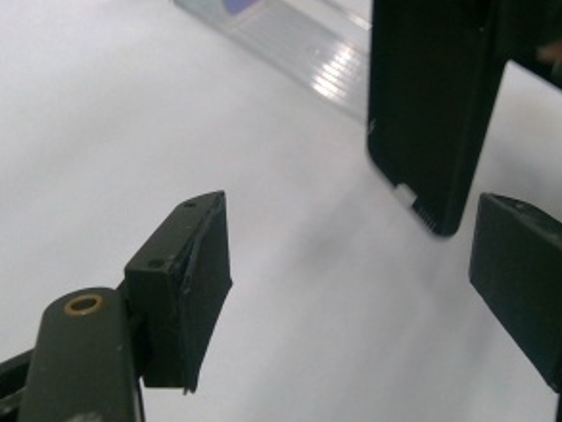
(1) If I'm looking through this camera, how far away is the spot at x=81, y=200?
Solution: 24.1 cm, roughly.
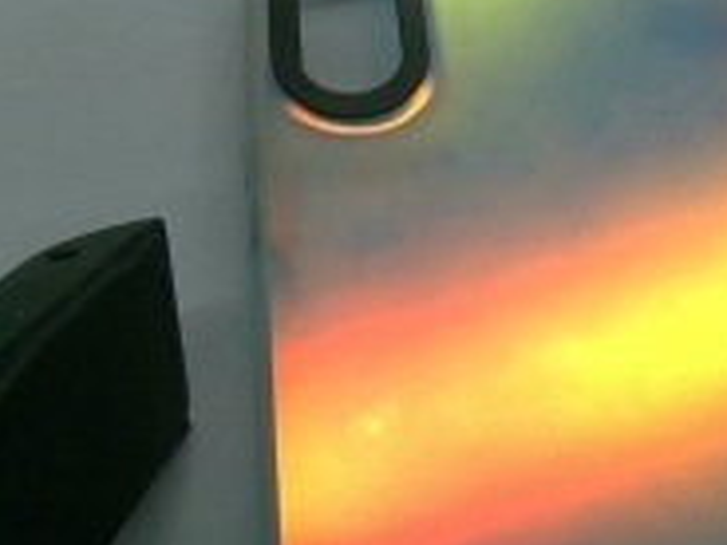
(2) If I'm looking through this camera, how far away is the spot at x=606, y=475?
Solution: 9.4 cm, roughly.
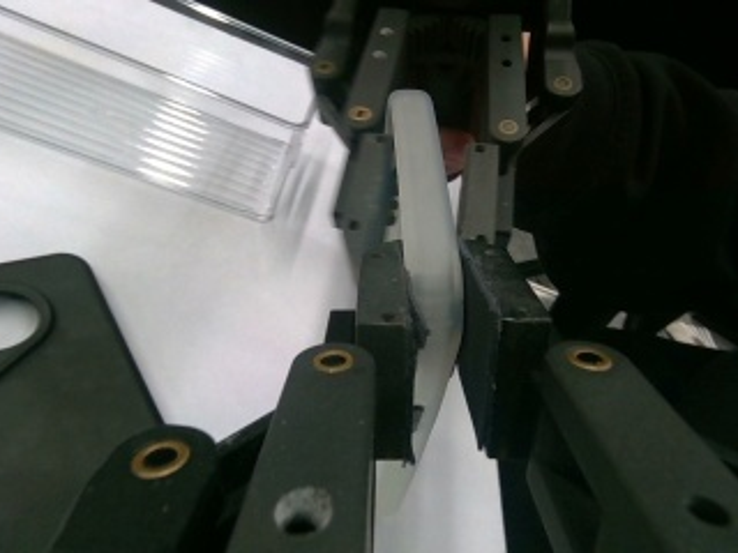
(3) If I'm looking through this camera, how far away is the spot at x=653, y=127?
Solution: 28.8 cm, roughly.
